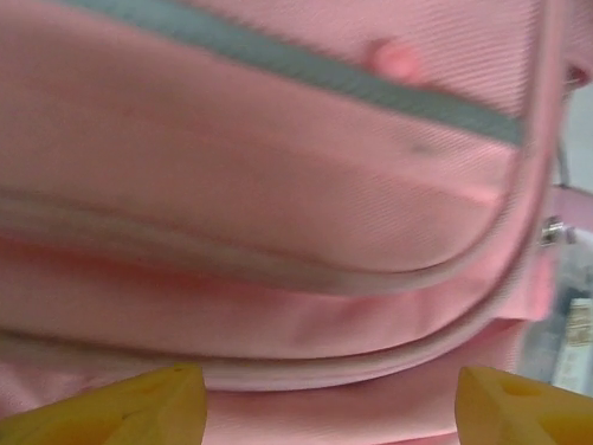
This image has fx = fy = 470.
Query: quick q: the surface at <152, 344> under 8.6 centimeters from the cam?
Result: no
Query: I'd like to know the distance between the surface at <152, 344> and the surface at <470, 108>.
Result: approx. 10.8 centimeters
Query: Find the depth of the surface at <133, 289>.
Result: approx. 11.4 centimeters
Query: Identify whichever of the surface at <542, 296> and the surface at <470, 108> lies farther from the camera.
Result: the surface at <542, 296>
